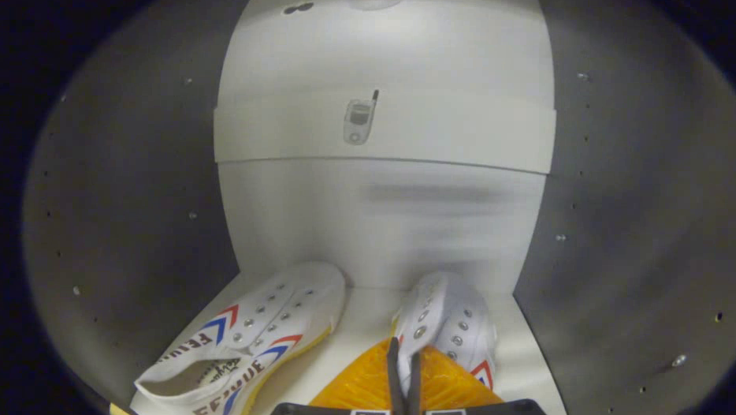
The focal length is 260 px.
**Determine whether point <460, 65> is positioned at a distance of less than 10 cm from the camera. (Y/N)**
N

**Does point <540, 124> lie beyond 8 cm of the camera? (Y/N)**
Y

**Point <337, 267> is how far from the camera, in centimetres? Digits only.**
27.3

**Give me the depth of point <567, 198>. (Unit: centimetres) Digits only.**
15.4

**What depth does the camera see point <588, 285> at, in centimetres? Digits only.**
11.2

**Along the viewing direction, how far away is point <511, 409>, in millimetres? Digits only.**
46

